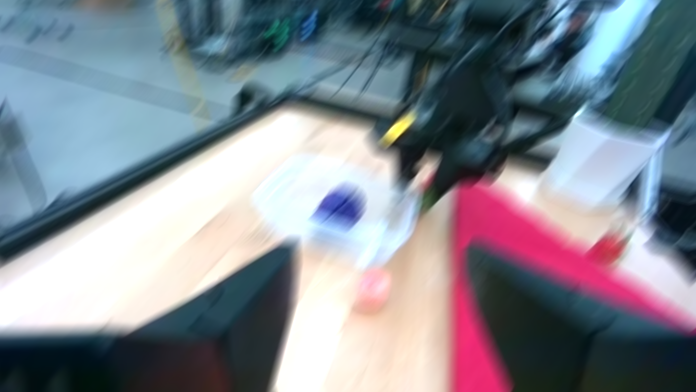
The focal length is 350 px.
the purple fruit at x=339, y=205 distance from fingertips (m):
0.291
